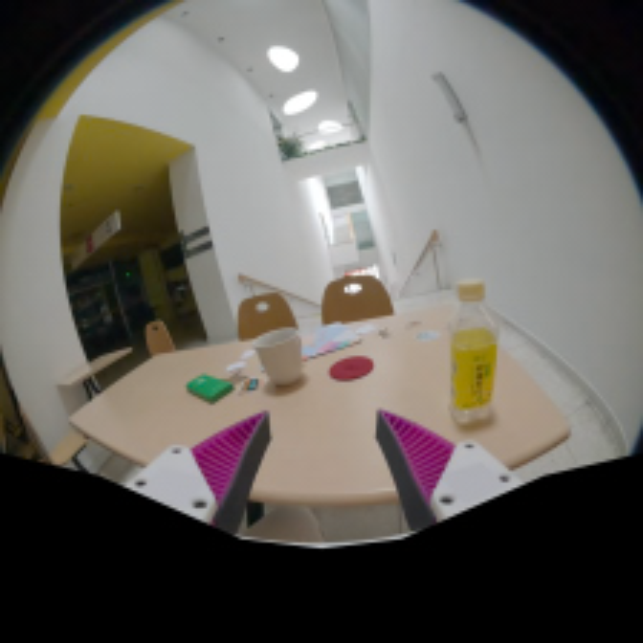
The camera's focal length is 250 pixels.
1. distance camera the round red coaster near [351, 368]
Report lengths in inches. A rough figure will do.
about 19 inches
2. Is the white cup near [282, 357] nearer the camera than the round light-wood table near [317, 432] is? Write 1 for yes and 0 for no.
0
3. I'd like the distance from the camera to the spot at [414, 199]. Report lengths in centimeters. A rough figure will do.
about 378 centimeters
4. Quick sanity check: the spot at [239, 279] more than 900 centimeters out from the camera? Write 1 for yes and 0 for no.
0
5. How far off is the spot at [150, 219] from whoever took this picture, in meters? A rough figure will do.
about 4.68 meters
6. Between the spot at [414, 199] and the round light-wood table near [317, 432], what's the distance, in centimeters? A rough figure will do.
about 442 centimeters
